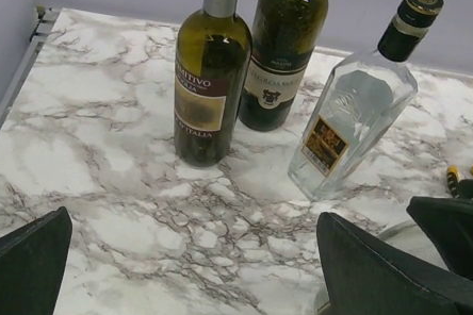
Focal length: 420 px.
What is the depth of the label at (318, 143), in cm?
45.1
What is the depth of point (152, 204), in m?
0.510
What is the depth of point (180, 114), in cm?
46.5
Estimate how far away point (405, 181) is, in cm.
56.1
